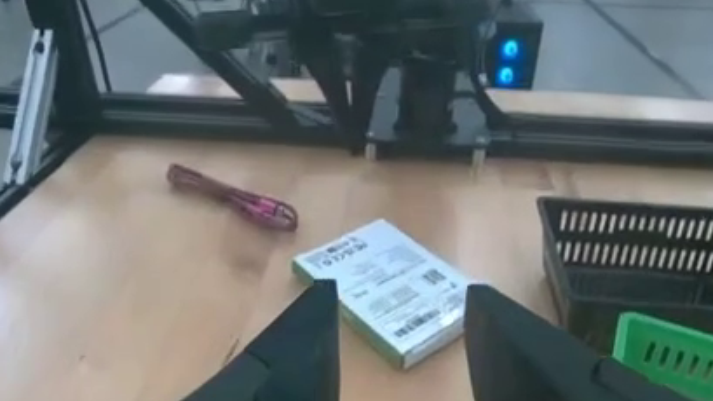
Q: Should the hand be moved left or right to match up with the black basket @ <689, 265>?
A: The black basket @ <689, 265>? right.
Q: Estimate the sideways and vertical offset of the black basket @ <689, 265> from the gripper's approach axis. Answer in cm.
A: Shift 22.4 cm to the right and 11.9 cm down.
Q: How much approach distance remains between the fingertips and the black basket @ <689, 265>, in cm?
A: 27.8 cm from the fingertips.
